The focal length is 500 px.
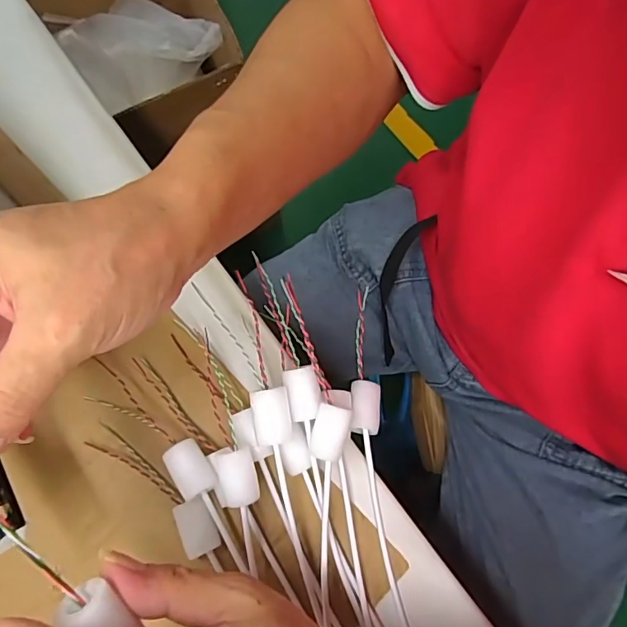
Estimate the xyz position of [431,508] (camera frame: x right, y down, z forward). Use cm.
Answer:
(19.2, 31.9, 81.5)

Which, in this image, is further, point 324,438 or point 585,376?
point 585,376

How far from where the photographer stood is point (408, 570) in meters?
0.313

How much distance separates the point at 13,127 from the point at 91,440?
10.54 inches

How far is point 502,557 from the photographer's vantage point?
17.51 inches

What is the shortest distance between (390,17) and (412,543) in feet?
1.036

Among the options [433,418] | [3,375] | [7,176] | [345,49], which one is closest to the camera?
[3,375]

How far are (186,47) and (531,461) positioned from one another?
0.696 meters

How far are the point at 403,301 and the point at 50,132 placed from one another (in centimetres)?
34.5

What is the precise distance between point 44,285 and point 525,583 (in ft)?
1.464

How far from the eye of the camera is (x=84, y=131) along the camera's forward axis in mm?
408

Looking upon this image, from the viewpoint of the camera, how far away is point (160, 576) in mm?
210

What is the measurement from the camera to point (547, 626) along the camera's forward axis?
0.413 meters

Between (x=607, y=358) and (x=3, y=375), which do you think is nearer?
(x=3, y=375)

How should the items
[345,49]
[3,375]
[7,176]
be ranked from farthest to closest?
1. [7,176]
2. [345,49]
3. [3,375]

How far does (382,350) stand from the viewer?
559 millimetres

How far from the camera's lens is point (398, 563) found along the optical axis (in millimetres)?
316

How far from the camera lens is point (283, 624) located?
213mm

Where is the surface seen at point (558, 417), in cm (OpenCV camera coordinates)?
(19.7, 8.4, 40.1)

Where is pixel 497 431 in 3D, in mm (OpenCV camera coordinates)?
(184, 118, 498)

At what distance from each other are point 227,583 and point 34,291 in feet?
0.480

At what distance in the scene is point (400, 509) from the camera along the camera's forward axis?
326 millimetres
